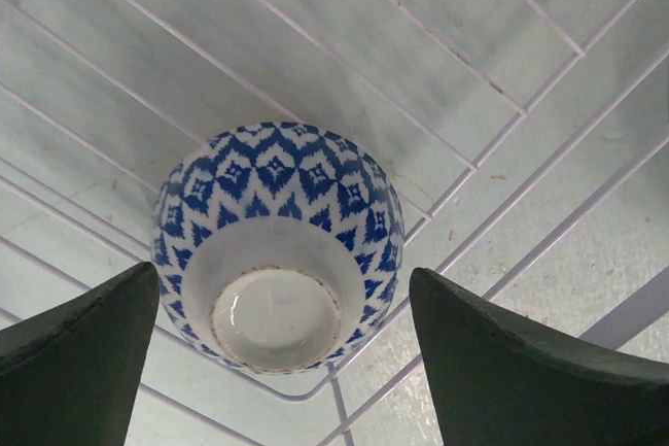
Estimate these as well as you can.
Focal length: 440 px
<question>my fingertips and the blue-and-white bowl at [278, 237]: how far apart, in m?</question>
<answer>approx. 0.015 m</answer>
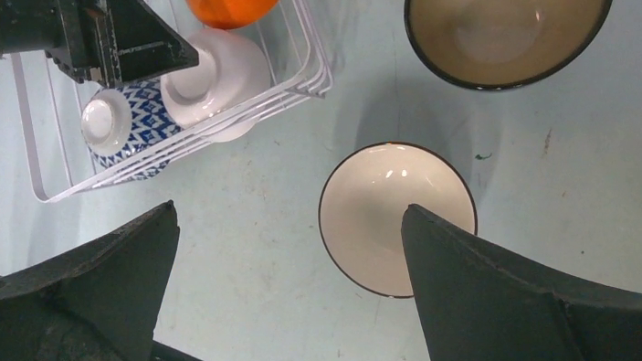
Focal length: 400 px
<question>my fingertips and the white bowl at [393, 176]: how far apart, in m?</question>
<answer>approx. 0.197 m</answer>
